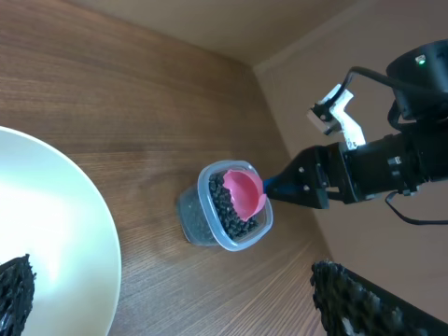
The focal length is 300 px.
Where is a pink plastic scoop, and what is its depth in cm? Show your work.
Position in the image: (243, 182)
Opposite edges: (237, 171), (256, 213)
Apparent size = √((256 − 237)² + (213 − 171)²) = 46 px
Actual size ≈ 6.6 cm
Distance = focal length × actual size / apparent size = 300 × 6.6 / 46 = 43.0 cm
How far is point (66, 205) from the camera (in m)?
0.239
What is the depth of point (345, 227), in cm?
76.3
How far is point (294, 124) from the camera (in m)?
0.822
